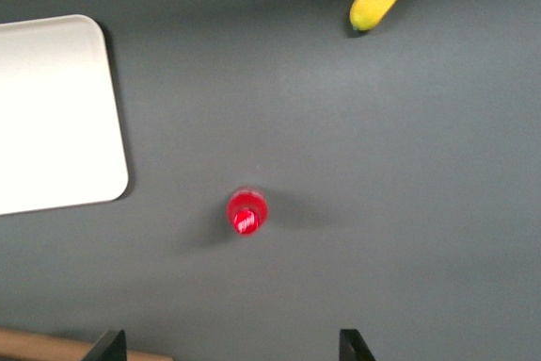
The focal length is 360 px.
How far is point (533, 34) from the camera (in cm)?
53.5
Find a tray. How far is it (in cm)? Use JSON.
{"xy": [30, 118], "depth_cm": 53.8}
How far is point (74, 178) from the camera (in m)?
0.55
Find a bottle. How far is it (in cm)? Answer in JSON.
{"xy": [247, 211], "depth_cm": 37.9}
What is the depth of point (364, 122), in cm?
54.8
